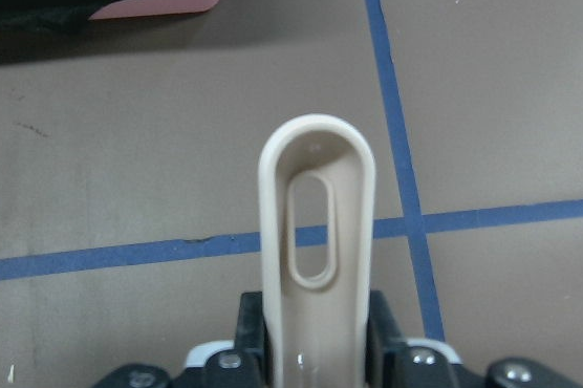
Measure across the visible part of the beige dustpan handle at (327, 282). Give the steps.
Real size ≈ 3.1 cm
Opposite edges: (263, 282), (368, 282)
Size in pixels = 368 - 263 = 105 px
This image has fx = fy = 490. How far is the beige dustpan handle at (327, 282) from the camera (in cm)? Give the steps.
Distance from the camera = focal length · real size / size in pixels = 490 · 3.1 / 105 = 14.5 cm
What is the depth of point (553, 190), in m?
0.262
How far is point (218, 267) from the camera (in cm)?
24.0
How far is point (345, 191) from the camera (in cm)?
14.4
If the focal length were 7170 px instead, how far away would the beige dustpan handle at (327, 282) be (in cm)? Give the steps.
Distance from the camera = focal length · real size / size in pixels = 7170 · 3.1 / 105 = 211.7 cm
